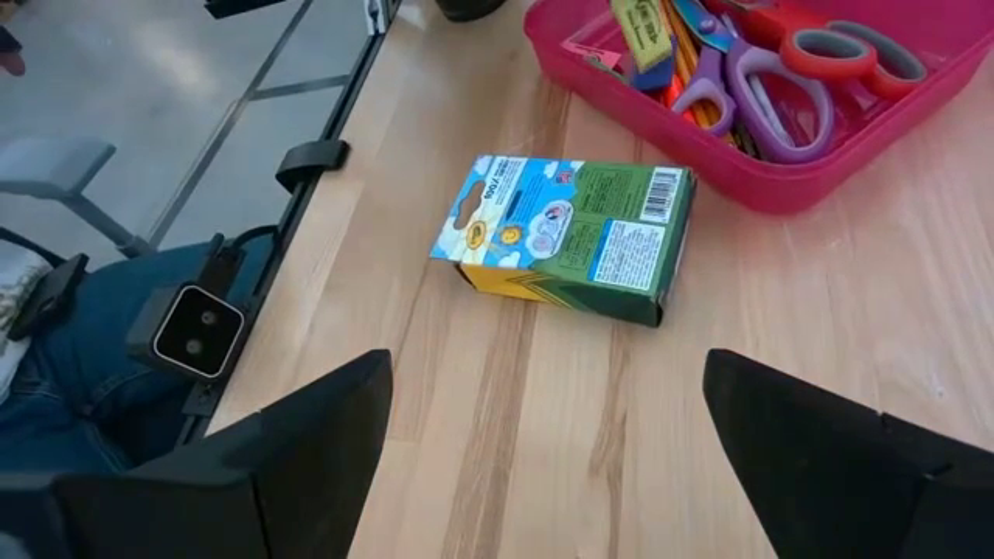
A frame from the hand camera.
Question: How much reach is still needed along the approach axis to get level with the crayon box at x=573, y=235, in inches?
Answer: 5.2 in or so.

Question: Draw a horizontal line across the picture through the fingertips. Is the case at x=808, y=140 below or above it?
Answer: In the picture, the case at x=808, y=140 is above the fingertips.

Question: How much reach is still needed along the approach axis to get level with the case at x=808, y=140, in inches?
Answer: 5.8 in or so.

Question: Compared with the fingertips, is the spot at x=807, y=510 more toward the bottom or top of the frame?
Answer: The spot at x=807, y=510 is closer to the bottom edge than the fingertips.

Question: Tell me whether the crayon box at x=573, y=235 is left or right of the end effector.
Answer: Right!

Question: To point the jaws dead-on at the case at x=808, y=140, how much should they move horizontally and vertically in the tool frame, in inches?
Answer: You'd move 5.3 in to the right and 1.4 in up.

